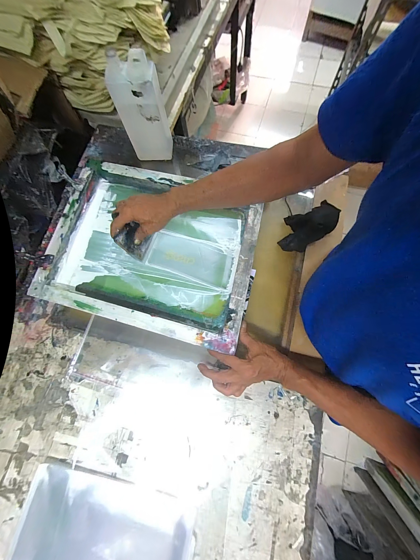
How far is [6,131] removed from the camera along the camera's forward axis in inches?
17.29

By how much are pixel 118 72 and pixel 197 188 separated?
0.27 meters

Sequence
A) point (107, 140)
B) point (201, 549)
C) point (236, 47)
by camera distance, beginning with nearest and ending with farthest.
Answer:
point (201, 549)
point (107, 140)
point (236, 47)

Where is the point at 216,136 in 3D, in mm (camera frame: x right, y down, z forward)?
(46, -977, 1498)

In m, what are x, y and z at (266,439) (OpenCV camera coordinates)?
(0.109, 0.309, 0.426)

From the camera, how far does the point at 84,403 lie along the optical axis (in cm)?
45.4

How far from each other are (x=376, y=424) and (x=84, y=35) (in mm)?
935

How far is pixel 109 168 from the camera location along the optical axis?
1.798ft

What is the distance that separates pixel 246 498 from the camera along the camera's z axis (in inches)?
15.73

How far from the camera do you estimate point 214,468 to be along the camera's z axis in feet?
1.37

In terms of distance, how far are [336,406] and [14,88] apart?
101.4 centimetres

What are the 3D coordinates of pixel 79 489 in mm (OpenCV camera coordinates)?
(-241, 386, 407)

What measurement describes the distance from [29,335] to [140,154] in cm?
51.4

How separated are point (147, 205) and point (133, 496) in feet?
1.74

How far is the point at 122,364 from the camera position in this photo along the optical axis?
0.47 meters

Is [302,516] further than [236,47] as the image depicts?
No

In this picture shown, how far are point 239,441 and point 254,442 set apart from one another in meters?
0.03

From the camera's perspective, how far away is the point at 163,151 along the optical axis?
568 millimetres

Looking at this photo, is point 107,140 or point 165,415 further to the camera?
point 107,140

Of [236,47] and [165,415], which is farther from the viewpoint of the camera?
[236,47]

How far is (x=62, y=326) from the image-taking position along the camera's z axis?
0.50 meters

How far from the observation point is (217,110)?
1.54m

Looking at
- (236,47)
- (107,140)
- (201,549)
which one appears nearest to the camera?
(201,549)
